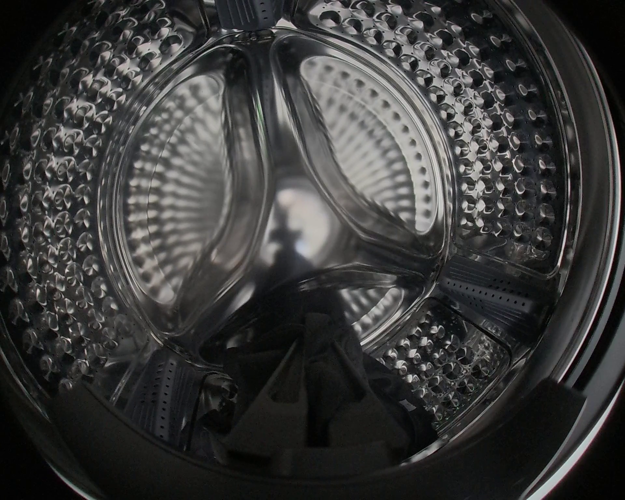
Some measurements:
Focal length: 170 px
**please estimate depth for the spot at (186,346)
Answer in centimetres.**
18.8 centimetres

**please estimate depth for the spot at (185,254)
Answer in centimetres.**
15.8 centimetres

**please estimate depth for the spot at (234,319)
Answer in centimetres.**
18.7 centimetres

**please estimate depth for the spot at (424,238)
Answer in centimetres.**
22.8 centimetres

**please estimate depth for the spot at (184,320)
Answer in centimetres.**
18.1 centimetres

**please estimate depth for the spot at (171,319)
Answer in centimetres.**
17.8 centimetres

